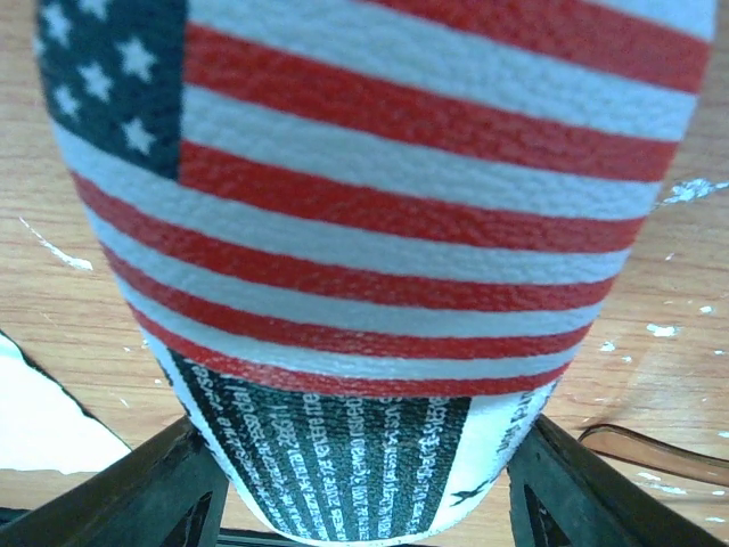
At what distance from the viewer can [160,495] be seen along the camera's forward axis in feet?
0.224

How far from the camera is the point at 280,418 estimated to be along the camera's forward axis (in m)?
0.061

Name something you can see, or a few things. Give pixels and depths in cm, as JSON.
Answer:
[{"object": "striped case", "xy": [376, 228], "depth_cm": 4.0}, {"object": "sunglasses", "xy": [655, 450], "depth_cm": 11.6}]

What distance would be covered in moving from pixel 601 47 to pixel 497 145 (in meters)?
0.011

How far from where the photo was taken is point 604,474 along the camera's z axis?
6.3 centimetres

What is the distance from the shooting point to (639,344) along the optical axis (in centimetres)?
10.6

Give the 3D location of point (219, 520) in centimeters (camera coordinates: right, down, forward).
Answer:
(-3.0, 5.2, 9.2)

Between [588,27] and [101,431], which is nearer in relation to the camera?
[588,27]

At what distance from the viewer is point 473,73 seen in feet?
0.113

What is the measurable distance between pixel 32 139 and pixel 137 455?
5.7cm

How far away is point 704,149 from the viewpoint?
0.229 ft

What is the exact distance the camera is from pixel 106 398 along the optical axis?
0.144 m

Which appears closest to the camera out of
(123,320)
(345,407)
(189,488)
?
(345,407)

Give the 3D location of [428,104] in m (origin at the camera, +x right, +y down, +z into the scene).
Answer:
(0.005, -0.013, 0.035)

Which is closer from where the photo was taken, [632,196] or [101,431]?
[632,196]

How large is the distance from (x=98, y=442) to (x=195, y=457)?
11.9cm

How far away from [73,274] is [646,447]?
0.151 metres

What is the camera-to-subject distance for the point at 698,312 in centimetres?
9.7
